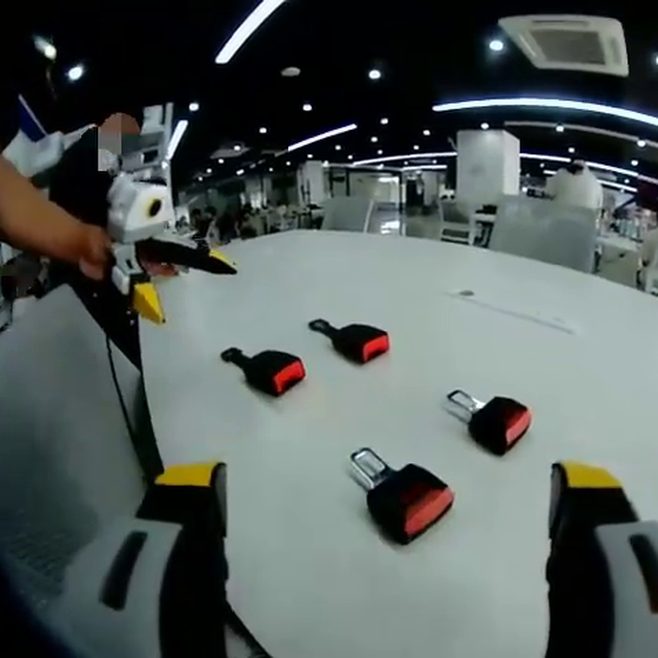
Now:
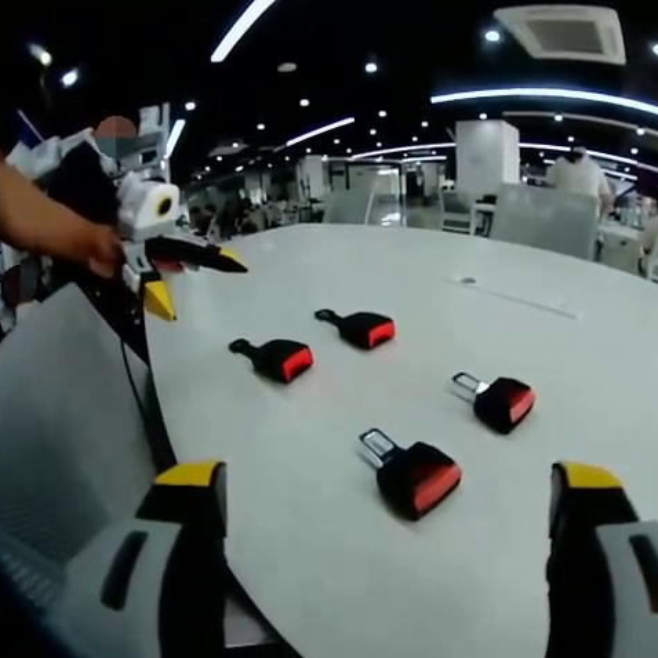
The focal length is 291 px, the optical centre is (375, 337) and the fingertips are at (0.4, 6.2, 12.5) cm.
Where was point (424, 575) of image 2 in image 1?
[413, 598]
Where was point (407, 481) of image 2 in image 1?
[398, 504]
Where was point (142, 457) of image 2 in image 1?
[131, 466]
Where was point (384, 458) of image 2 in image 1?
[375, 479]
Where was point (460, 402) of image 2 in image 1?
[454, 421]
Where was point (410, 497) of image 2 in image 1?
[401, 521]
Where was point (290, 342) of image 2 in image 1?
[282, 354]
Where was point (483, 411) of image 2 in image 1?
[478, 432]
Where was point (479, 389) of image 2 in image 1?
[474, 408]
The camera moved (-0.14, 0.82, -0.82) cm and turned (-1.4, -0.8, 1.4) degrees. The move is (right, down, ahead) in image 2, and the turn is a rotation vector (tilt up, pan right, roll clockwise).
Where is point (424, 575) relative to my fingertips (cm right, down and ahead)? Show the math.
Same point in image 1: (413, 598)
Lens distortion: too large to triangulate
Estimated depth ≈ 13.8 cm
Right of the camera ≈ 3.1 cm
Down from the camera ≈ 15.3 cm
From the fingertips = (right, down, depth) − fingertips = (3.1, 15.3, 13.8) − (0.4, 6.2, 12.5) = (2.7, 9.1, 1.3) cm
Between the fingers? no
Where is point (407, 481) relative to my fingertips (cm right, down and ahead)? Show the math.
Same point in image 1: (398, 504)
Lens distortion: too large to triangulate
Estimated depth ≈ 18.0 cm
Right of the camera ≈ 2.2 cm
Down from the camera ≈ 9.8 cm
From the fingertips = (right, down, depth) − fingertips = (2.2, 9.8, 18.0) − (0.4, 6.2, 12.5) = (1.8, 3.6, 5.5) cm
Between the fingers? no
